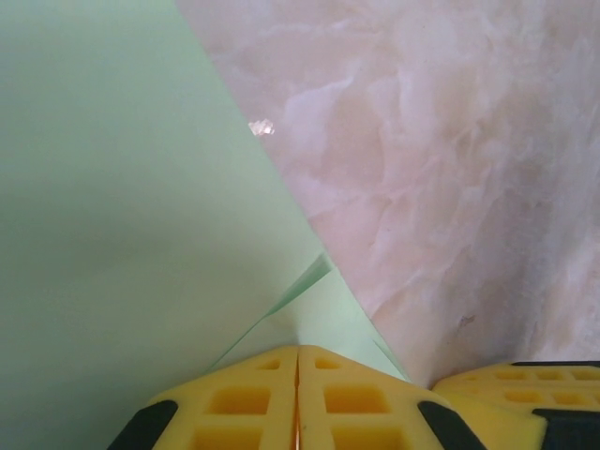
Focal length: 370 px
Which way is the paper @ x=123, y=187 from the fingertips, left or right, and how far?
0.030 meters to the left

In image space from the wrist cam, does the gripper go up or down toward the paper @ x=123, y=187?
Up

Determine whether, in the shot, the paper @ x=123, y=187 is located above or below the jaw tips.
Above

